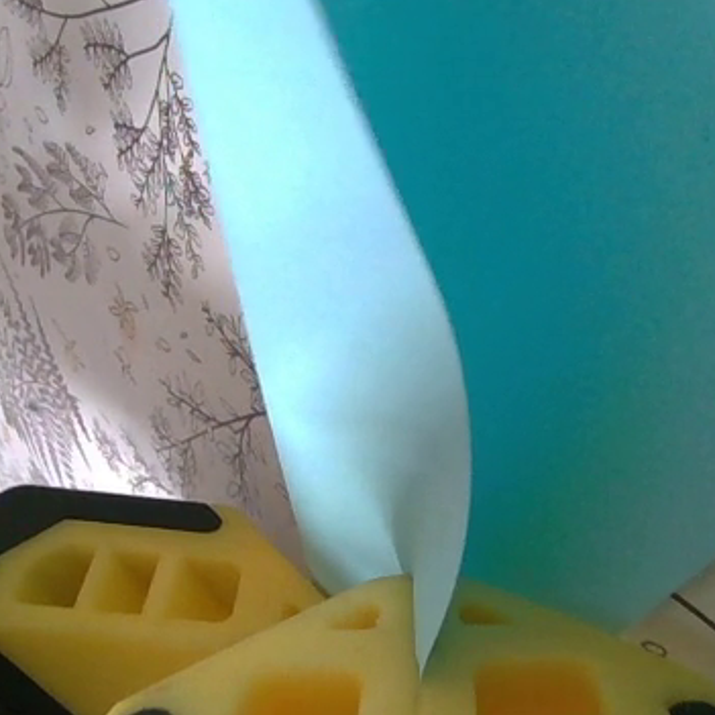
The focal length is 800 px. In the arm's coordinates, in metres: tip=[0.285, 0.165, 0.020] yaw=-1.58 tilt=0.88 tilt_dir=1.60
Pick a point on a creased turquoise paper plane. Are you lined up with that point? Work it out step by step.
Creased turquoise paper plane: pixel (709, 241)
Spot straight below the gripper: (487, 568)
Error right in the image ≈ 0.023 m
Error up in the image ≈ 0.051 m
Image right, in the arm's axes = (cos(yaw), sin(yaw)) = (cos(-1.58), sin(-1.58)) = (-0.009, -1.000)
Image up, in the arm's axes = (-sin(yaw), cos(yaw)) = (1.000, -0.009)
Move = error right × image right + error up × image up = 0.023 × (-0.009, -1.000) + 0.051 × (1.000, -0.009) = (0.051, -0.023) m
New position = tip + move = (0.285, 0.165) + (0.051, -0.023) = (0.336, 0.142) m
Length of the move = √(0.051² + (-0.023)²) = 0.056 m
Lined up (within 0.02 m)? 0.056 ≥ 0.02, so no
